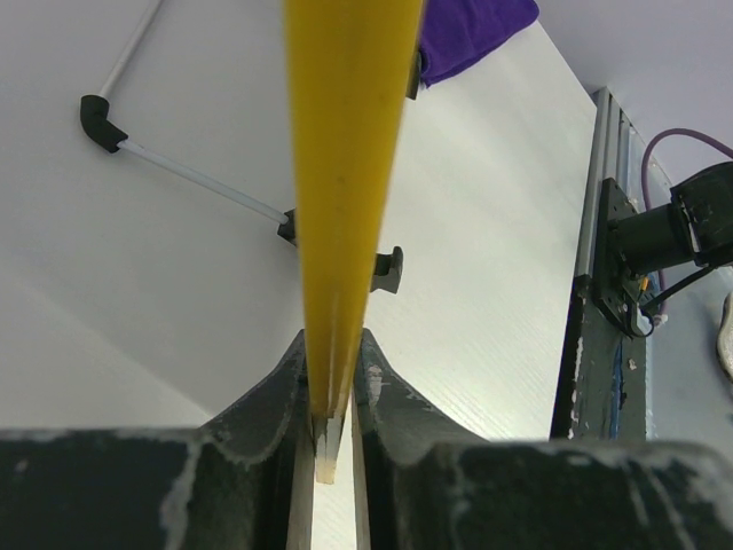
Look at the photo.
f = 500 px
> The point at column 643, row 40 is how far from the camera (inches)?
26.5 inches
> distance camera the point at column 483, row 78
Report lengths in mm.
468 millimetres
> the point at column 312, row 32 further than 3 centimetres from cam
yes
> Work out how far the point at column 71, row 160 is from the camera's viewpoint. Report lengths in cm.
19.8 centimetres
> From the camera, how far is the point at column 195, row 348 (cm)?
21.0 centimetres
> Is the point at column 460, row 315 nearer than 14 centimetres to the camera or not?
no
